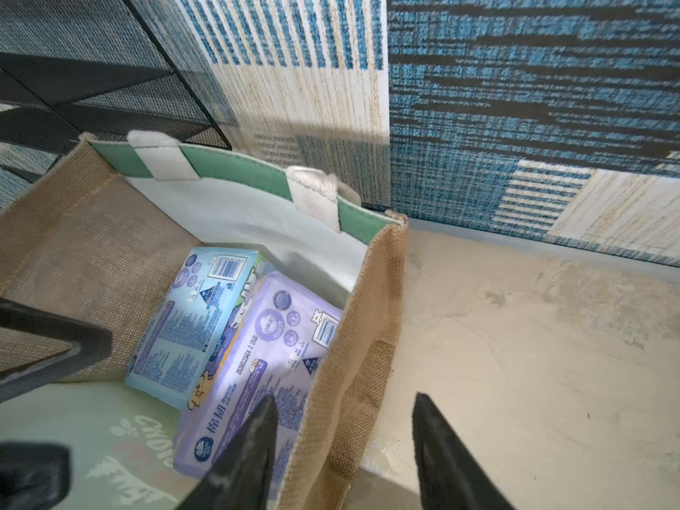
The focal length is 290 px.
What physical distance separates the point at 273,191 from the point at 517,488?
332 millimetres

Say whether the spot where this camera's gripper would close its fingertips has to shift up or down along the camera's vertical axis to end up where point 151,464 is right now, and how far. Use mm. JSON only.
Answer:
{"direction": "down", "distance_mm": 85}

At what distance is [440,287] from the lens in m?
0.362

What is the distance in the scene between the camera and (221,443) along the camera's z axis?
204 mm

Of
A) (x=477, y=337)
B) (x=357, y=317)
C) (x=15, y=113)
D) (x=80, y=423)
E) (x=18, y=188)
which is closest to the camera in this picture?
(x=357, y=317)

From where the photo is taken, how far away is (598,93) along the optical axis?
228 mm

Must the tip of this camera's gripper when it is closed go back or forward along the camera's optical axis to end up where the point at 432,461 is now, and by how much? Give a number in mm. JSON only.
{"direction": "back", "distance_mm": 18}

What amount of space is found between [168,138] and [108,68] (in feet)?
0.923

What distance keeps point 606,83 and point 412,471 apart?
0.362 m

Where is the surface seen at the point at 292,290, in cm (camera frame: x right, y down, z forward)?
(-3.9, 2.7, 23.7)

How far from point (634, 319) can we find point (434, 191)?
10.03 inches

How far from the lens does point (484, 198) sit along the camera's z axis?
361 mm

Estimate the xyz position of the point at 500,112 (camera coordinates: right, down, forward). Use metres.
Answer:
(0.152, -0.126, 0.267)

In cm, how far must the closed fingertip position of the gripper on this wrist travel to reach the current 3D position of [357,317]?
5.5

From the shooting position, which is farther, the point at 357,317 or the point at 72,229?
the point at 72,229

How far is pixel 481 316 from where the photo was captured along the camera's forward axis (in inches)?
13.33

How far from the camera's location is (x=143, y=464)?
7.85 inches

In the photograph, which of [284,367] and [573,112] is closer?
[284,367]

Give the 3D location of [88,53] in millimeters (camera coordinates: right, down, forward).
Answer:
(-326, -244, 375)

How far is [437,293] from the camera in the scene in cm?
36.0

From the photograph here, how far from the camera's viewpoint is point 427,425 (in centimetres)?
8.1

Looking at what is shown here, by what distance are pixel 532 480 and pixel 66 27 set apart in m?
0.696

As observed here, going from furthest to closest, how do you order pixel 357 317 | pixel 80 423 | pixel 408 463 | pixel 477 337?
pixel 477 337
pixel 408 463
pixel 80 423
pixel 357 317

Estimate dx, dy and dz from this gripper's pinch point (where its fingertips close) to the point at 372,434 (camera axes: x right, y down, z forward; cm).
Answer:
(3.2, 12.9, 21.2)

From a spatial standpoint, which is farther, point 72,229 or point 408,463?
point 408,463

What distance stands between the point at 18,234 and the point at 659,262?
24.89 inches

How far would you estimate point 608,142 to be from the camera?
25.5cm
